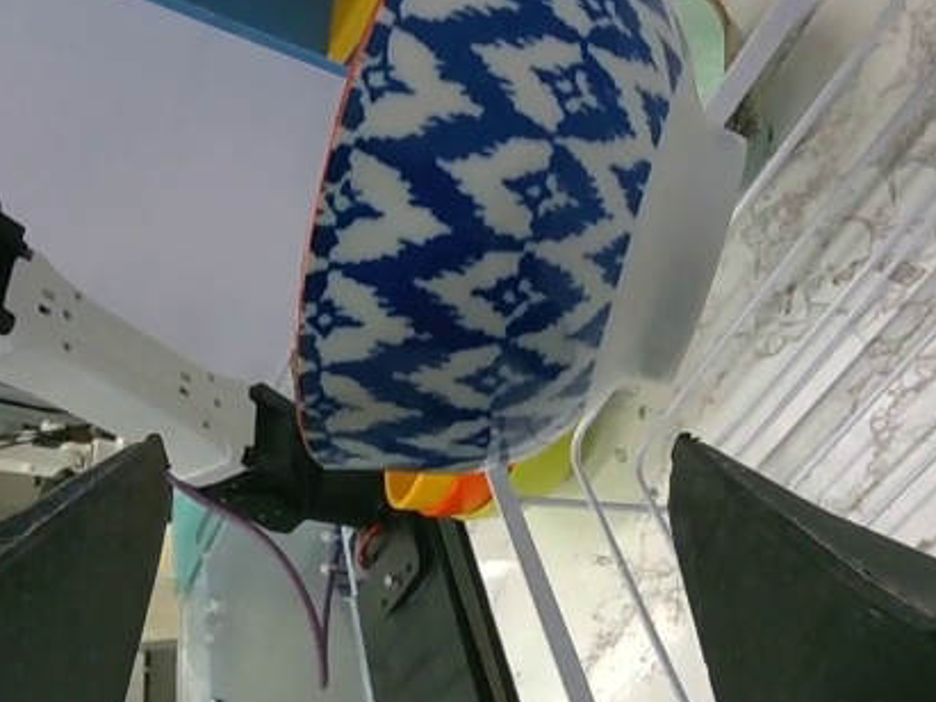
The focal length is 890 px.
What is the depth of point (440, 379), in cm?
13.3
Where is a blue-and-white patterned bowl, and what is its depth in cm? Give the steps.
Pixel: (515, 71)
Opposite edges: (334, 146), (632, 230)
Span in the image = √((632 - 334)² + (230 - 146)²) = 310 px
Actual span ≈ 4.6 cm
Distance = focal length · actual span / span in the image = 890 · 4.6 / 310 = 13.2 cm
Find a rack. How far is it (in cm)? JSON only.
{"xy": [925, 352], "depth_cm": 32.3}
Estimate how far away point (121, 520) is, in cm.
12.6
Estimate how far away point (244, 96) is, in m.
0.80
